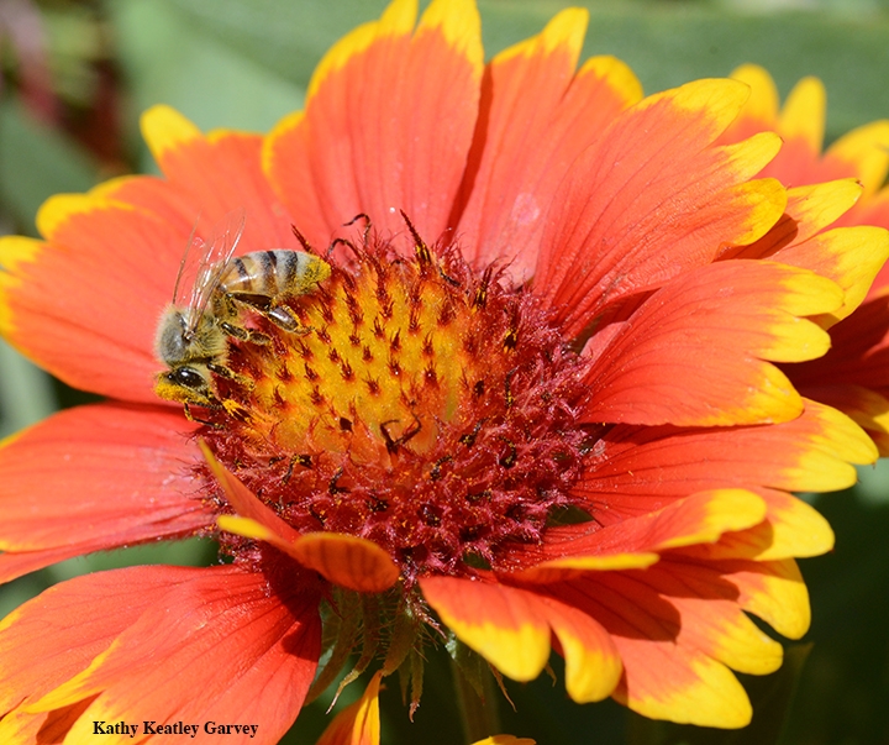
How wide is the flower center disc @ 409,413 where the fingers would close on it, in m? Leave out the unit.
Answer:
0.024
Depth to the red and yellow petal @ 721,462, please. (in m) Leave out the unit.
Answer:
0.092
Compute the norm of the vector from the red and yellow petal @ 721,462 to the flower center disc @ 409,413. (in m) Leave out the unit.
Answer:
0.021
